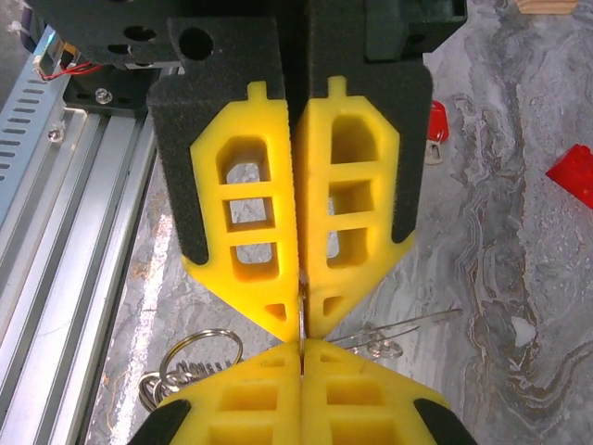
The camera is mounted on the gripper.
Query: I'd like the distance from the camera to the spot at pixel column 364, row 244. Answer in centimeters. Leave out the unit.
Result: 8.8
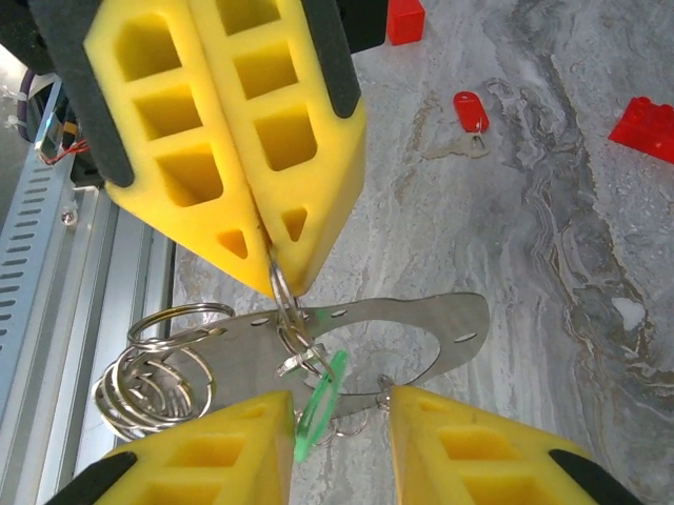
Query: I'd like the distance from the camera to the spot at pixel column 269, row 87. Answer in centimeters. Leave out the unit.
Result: 7.9
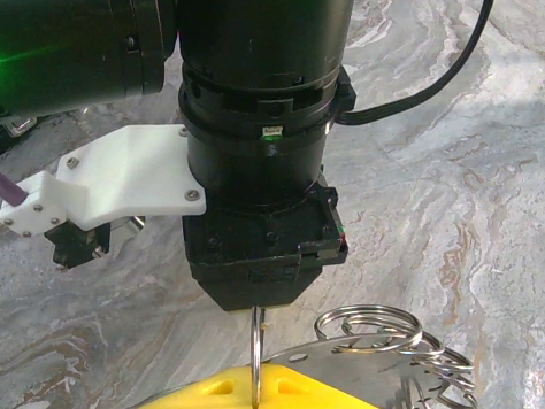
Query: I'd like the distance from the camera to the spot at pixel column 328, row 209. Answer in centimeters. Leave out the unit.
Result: 18.6
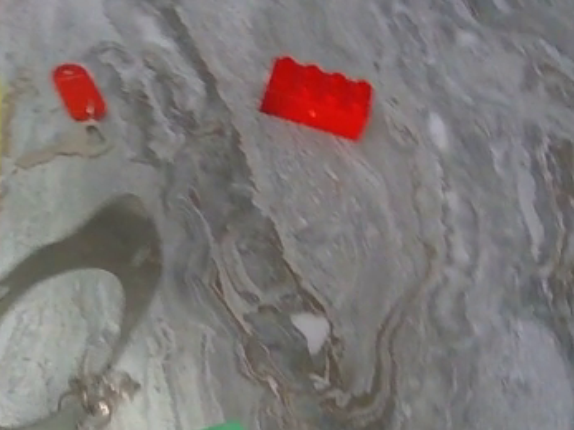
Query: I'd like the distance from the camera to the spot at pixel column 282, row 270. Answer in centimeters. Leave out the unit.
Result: 33.5
